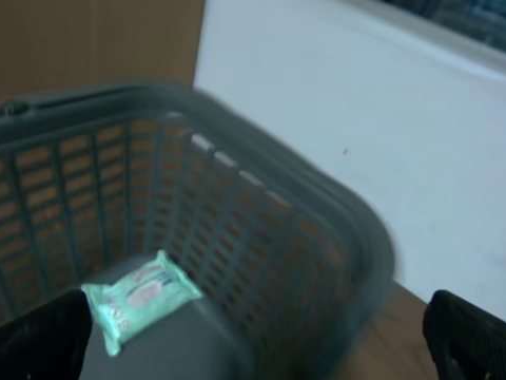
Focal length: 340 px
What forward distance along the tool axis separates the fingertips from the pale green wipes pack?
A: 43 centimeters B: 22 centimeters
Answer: B: 22 centimeters
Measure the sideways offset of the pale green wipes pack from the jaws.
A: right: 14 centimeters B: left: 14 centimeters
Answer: B: left: 14 centimeters
